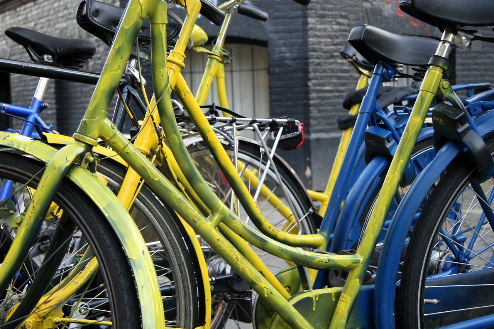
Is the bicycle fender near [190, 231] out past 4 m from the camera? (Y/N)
N
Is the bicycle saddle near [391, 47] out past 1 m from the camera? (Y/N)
Y
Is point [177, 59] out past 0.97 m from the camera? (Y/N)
Y
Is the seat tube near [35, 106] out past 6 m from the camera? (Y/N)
N
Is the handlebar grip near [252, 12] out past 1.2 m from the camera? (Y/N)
Y
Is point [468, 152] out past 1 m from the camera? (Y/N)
Y
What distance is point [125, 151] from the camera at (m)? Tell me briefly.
1.52 m from the camera.
